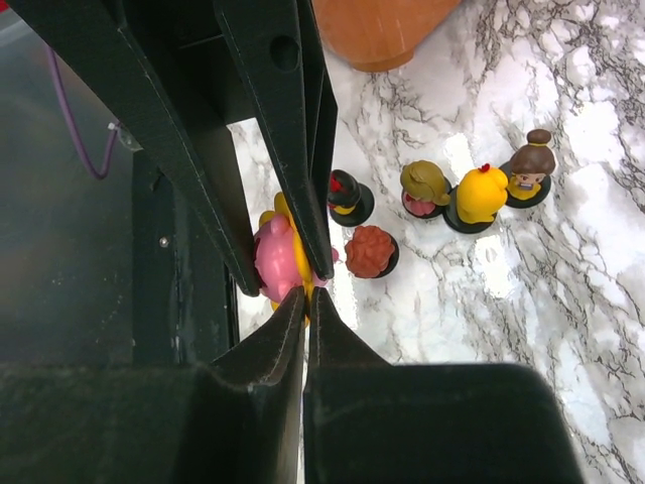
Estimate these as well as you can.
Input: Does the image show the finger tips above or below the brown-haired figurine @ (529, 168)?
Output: Below
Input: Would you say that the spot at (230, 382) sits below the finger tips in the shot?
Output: Yes
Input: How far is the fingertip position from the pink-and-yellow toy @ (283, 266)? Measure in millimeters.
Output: 15 millimeters
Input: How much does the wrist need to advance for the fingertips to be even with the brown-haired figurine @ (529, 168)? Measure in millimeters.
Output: 153 millimeters
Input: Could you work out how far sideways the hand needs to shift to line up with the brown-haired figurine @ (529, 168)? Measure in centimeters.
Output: Right: 16.2 centimeters
